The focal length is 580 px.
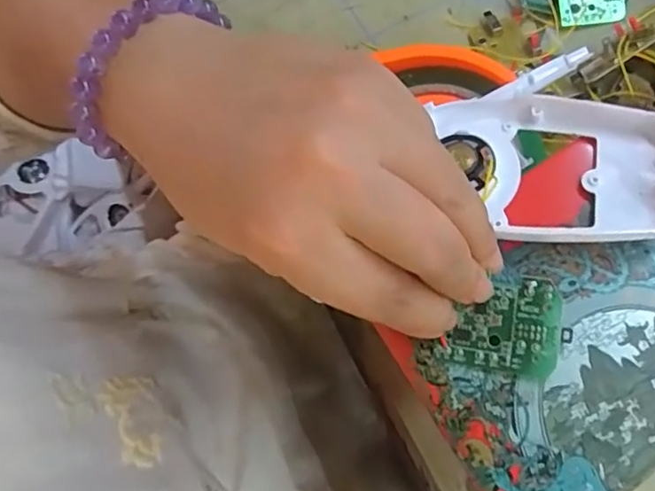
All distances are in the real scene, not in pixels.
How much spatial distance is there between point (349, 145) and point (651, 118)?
129 millimetres

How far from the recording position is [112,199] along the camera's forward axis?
628 mm

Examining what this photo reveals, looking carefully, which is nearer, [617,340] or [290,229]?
[290,229]

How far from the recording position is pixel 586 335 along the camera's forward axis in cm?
19.9

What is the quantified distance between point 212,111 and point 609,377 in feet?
0.513

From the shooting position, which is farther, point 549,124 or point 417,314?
point 549,124

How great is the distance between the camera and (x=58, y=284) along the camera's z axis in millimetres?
315

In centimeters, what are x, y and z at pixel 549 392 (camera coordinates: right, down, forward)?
(7.7, 5.0, 19.7)

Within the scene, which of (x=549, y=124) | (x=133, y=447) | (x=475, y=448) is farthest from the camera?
(x=133, y=447)

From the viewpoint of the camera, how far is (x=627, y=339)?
0.196 meters

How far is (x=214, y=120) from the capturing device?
0.554 ft

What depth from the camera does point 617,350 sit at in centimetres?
19.6

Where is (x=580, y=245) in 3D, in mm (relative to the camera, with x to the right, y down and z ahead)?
(95, 0, 207)

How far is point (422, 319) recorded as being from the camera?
17.9cm

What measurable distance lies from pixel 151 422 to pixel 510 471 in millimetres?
161

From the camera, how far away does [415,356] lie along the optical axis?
8.30 inches

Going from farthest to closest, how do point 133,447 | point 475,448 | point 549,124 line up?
point 133,447 → point 549,124 → point 475,448

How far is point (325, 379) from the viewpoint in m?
0.415

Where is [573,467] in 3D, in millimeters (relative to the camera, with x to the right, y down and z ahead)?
(81, 72, 190)

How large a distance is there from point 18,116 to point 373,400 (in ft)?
0.917

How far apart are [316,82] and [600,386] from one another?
0.455 feet

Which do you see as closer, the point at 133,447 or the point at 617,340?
the point at 617,340

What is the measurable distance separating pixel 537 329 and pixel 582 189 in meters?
0.059
